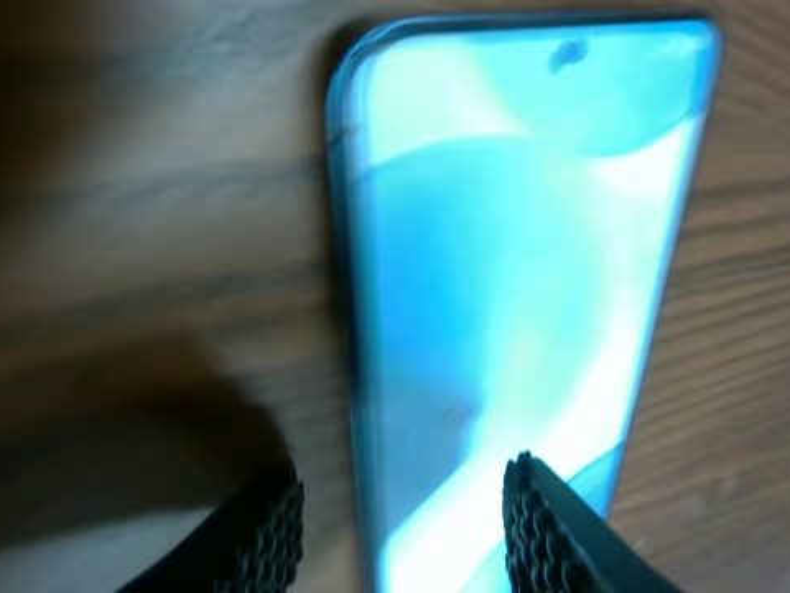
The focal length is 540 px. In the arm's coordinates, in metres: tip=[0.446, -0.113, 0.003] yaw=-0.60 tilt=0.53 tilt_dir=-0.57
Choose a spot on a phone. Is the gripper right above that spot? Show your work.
Phone: at (515, 121)
Going straight down, the gripper lands at: (367, 462)
Gap right in the image ~ 0.025 m
Gap up in the image ~ 0.061 m
Image right, in the arm's axes = (cos(yaw), sin(yaw)) = (cos(-0.60), sin(-0.60)) = (0.825, -0.565)
Image up, in the arm's axes = (-sin(yaw), cos(yaw)) = (0.565, 0.825)
Move = gap right * image right + gap up * image up = 0.025 * (0.825, -0.565) + 0.061 * (0.565, 0.825) = (0.055, 0.036) m
Goal = tip + move = (0.446, -0.113) + (0.055, 0.036) = (0.501, -0.077) m
Distance to move = sqrt(0.055**2 + 0.036**2) = 0.066 m
Lined up (within 0.02 m)? 0.066 >= 0.02, so no
